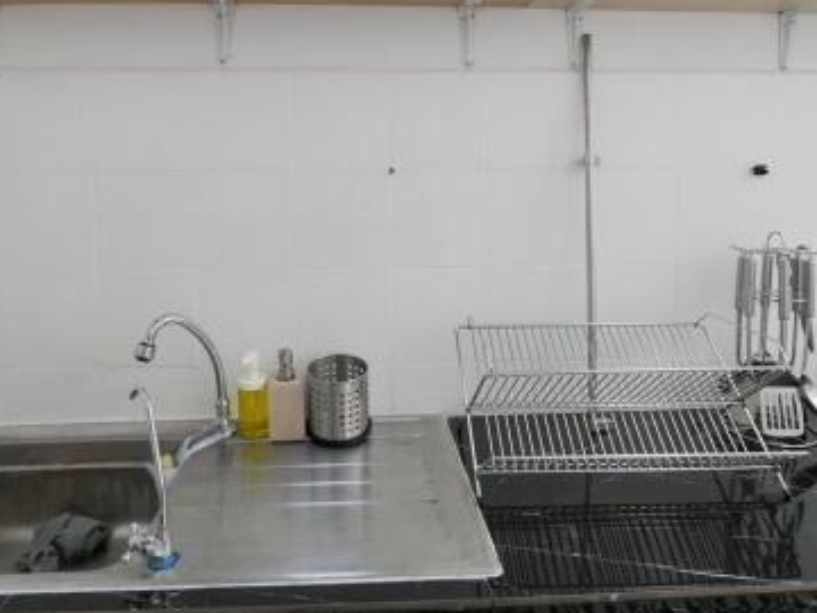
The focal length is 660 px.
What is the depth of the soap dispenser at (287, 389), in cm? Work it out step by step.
Edge pixels: (284, 347), (287, 442)
True size: about 19.7 cm
Size in pixels = sqrt((287 - 284)^2 + (442 - 347)^2) = 95 px
Distance = focal length * true size / size in pixels = 660 * 19.7 / 95 = 136.9 cm
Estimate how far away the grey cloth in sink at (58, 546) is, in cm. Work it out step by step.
Edge pixels: (18, 559), (110, 536)
True size: about 17.9 cm
Size in pixels = sqrt((110 - 18)^2 + (559 - 536)^2) = 95 px
Distance = focal length * true size / size in pixels = 660 * 17.9 / 95 = 124.4 cm
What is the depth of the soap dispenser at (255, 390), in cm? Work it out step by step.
Edge pixels: (252, 352), (252, 440)
True size: about 18.6 cm
Size in pixels = 440 - 352 = 88 px
Distance = focal length * true size / size in pixels = 660 * 18.6 / 88 = 139.5 cm
